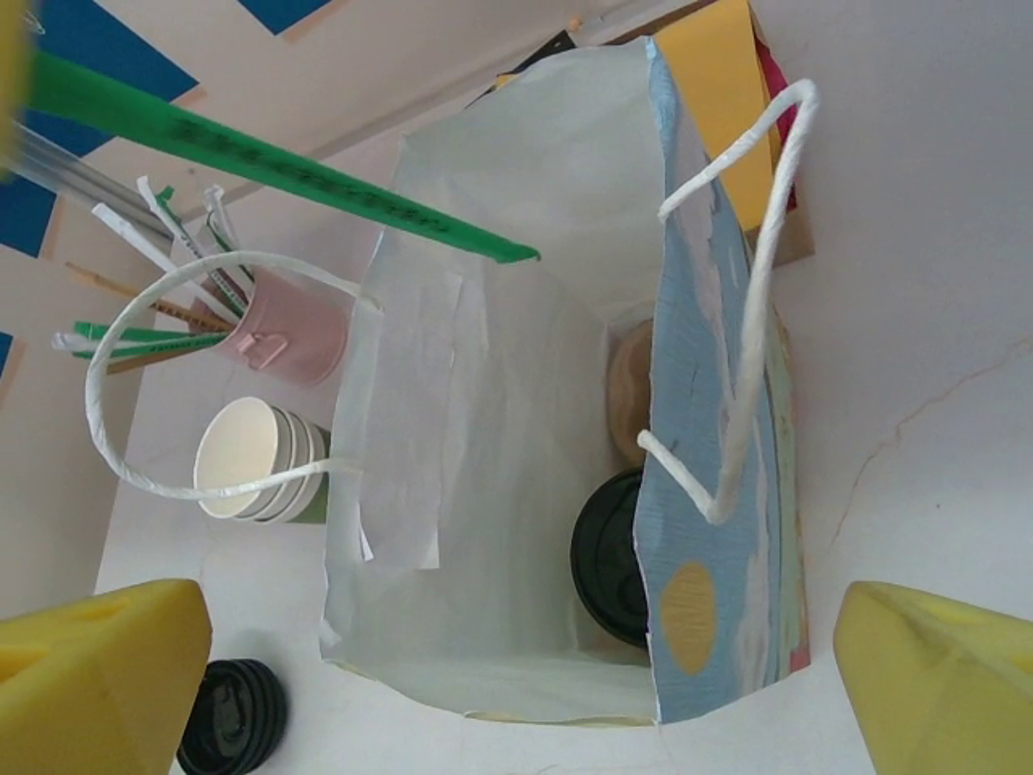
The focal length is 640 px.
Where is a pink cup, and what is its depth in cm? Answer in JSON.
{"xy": [288, 338], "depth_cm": 58.2}
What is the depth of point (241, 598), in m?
0.608
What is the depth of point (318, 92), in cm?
72.9
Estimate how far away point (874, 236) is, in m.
0.414
